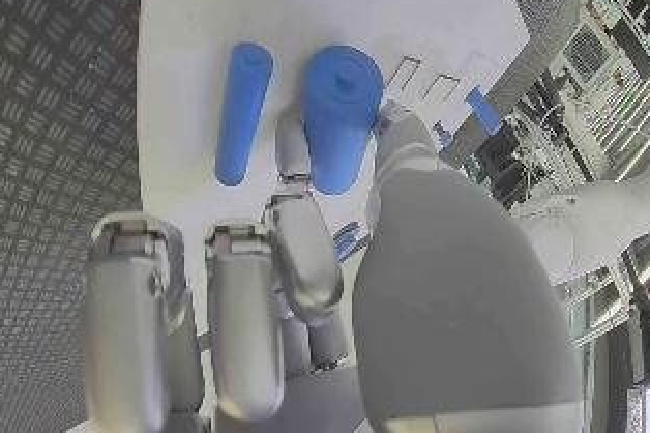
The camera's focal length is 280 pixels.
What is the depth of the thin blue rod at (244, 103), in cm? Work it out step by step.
Actual size ~ 4.7 cm
Edge pixels: (231, 184), (254, 45)
Size in pixels = sqrt((254 - 231)**2 + (184 - 45)**2) = 141 px
Distance from the camera = focal length * actual size / size in pixels = 280 * 4.7 / 141 = 9.3 cm
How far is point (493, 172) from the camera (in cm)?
157.1
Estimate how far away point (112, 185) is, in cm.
8.8
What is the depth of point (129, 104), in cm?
7.4
